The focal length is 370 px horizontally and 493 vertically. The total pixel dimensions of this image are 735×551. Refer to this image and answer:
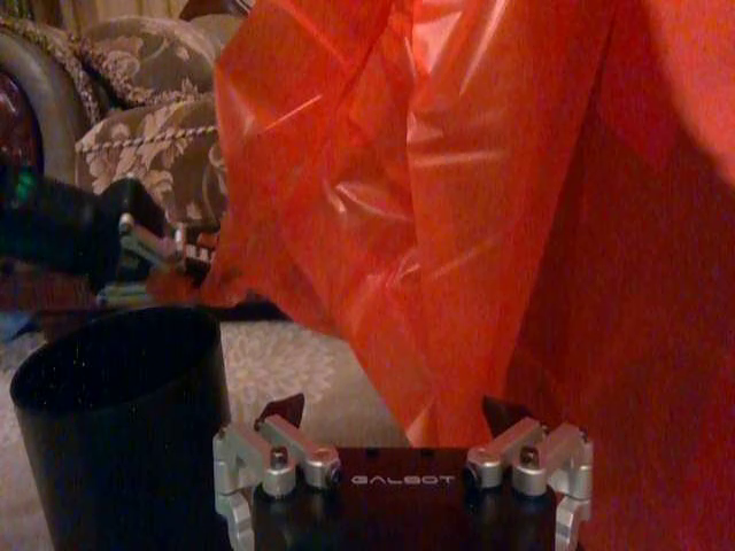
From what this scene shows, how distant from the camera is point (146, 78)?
93.2 cm

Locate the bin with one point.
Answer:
(116,414)

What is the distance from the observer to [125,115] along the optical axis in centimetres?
87.9

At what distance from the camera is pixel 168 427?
0.40 meters

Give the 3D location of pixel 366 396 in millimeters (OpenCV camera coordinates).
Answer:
(-11, 193, 835)

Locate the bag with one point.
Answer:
[459,207]

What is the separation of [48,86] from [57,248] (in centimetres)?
86.7

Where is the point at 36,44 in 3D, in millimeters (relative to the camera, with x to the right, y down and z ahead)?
(-781, -414, 862)

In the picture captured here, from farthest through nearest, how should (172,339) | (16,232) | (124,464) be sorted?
(172,339)
(124,464)
(16,232)

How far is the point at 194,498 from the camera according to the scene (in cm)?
44.4

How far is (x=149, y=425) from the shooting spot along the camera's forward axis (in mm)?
390

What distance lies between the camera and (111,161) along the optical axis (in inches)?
33.49

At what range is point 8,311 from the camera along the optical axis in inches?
38.85

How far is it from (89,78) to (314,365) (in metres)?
0.78

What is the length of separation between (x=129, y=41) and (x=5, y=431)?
2.384 feet

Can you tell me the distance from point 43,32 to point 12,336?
64.1cm

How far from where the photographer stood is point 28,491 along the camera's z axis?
647 millimetres

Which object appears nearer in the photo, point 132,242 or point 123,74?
point 132,242

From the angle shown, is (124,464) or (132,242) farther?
(124,464)
